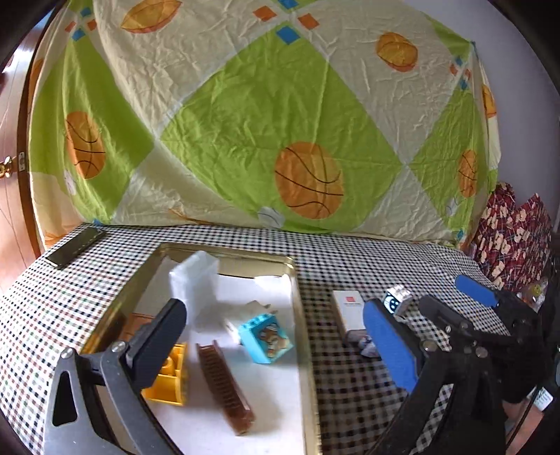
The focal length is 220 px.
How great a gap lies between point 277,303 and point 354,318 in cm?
10.1

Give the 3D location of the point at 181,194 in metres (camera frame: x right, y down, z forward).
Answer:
(-0.194, -0.094, 0.413)

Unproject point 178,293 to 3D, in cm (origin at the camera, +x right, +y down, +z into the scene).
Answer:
(-9.3, 5.3, 19.0)

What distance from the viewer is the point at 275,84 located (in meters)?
0.32

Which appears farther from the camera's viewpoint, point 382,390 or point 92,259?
point 92,259

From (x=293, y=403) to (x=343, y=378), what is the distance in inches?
2.49

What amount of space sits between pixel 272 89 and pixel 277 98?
0.02 meters

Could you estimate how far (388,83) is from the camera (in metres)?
0.33

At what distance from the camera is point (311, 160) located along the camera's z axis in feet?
1.30

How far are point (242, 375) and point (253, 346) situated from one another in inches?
1.41

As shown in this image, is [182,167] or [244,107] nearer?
[244,107]

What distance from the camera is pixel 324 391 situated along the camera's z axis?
0.546 ft

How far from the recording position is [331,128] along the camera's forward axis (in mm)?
369

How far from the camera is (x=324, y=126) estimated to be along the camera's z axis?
1.198 ft

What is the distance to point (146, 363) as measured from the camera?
6.4 centimetres

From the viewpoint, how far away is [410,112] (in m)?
0.36

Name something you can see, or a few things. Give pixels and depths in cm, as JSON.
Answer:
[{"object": "gold tin", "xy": [296, 308], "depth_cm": 22.4}, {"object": "turquoise block", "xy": [265, 338], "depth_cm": 17.7}]

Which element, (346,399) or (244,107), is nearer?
(346,399)
